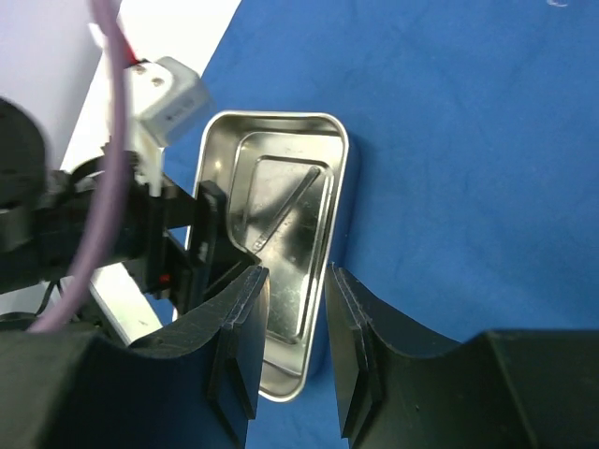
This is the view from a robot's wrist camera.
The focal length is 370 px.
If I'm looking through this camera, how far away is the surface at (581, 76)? Estimated at 23.6 cm.
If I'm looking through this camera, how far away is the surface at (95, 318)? Estimated at 51.6 cm.
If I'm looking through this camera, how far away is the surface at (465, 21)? Estimated at 27.5 cm.
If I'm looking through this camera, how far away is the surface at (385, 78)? Estimated at 30.7 cm.
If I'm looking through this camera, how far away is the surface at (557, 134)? Estimated at 24.1 cm.
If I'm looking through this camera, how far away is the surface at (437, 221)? Estimated at 28.0 cm.
